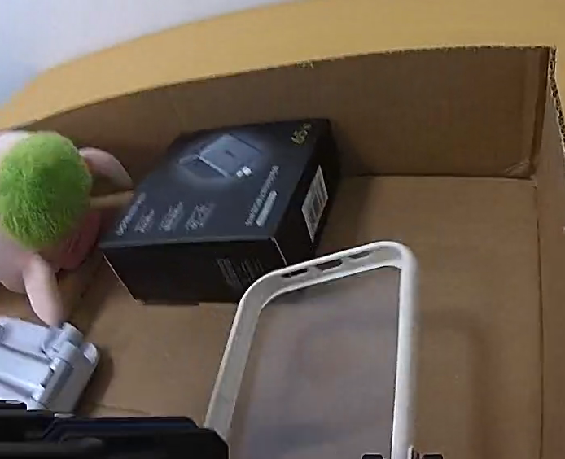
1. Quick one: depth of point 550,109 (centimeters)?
Roughly 19.9 centimeters.
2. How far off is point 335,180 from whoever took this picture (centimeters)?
The depth is 28.3 centimeters.
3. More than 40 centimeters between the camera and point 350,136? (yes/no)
No.
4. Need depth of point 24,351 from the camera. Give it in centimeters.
I'd estimate 23.7 centimeters.
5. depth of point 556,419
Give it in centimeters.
Close to 13.3 centimeters.
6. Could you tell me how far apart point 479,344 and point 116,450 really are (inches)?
That's roughly 5.7 inches.
